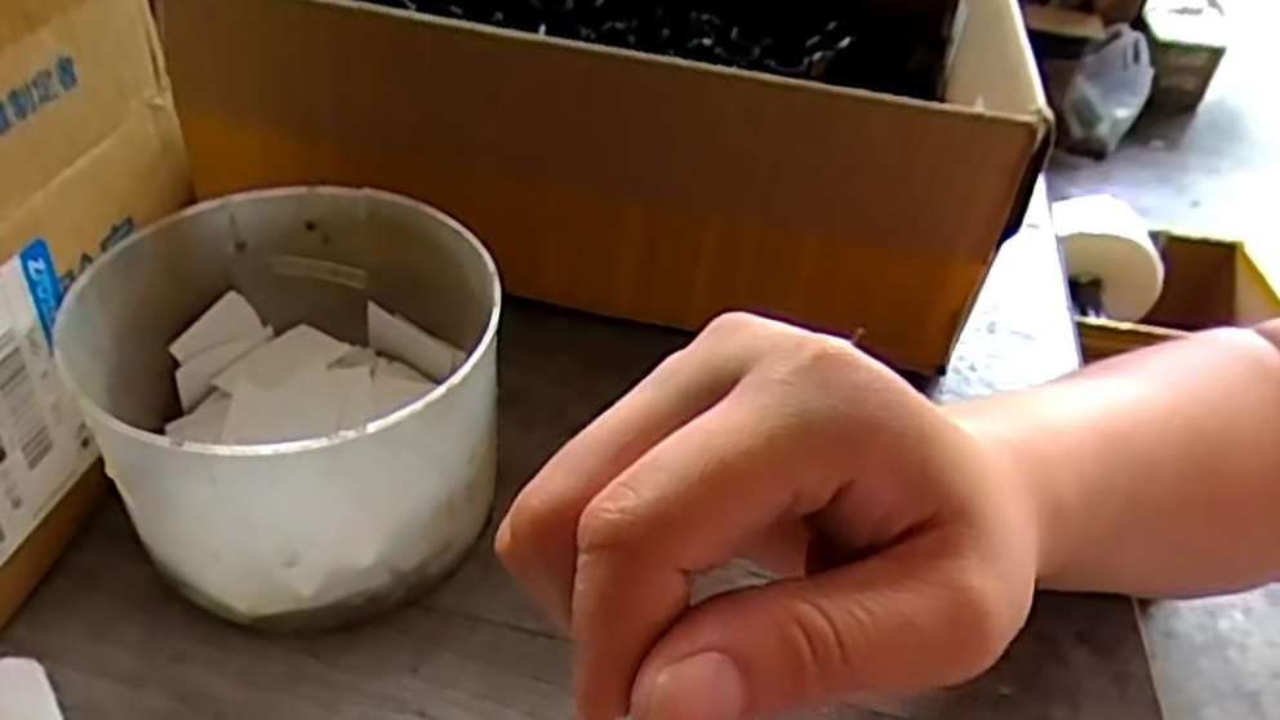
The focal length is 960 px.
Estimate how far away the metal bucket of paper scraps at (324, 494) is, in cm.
29.0
